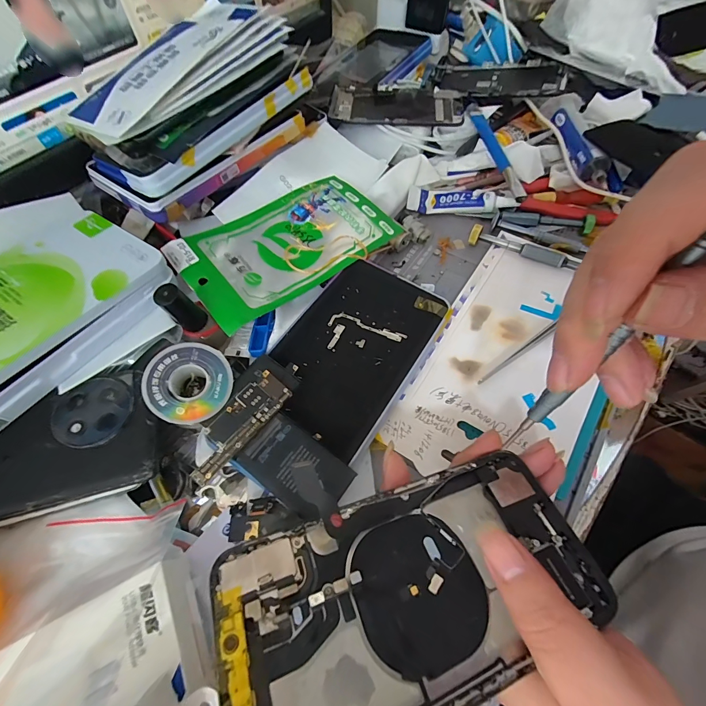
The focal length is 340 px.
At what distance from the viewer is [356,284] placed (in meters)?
0.288

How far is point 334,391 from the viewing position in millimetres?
249

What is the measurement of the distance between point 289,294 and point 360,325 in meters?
0.061

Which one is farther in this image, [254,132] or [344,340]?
[254,132]

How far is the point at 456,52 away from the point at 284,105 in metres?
0.356

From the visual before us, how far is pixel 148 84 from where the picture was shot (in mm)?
254

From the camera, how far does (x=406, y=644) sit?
0.429 ft

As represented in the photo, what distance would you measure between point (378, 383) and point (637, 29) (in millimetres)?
567

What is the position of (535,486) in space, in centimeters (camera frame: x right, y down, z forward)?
(9.3, 6.8, 17.3)

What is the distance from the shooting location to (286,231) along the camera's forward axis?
30.2cm

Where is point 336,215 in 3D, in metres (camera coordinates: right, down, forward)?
(-0.015, -0.124, 0.307)

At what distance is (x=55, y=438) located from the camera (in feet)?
0.664

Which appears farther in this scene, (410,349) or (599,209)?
(599,209)

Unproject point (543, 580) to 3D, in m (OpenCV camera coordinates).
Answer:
(0.072, 0.086, 0.129)

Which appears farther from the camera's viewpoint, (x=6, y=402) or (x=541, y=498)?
(x=6, y=402)

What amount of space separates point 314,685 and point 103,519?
156 millimetres

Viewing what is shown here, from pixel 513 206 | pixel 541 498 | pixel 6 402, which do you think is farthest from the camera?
pixel 513 206

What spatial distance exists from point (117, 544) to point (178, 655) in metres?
0.072

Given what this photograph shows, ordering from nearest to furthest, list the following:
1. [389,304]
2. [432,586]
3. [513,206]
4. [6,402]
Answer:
[432,586] < [6,402] < [389,304] < [513,206]

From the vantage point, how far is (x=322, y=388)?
0.822 ft

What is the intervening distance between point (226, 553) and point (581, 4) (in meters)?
0.690

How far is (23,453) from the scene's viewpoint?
19.9cm

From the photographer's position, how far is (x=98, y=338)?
226mm
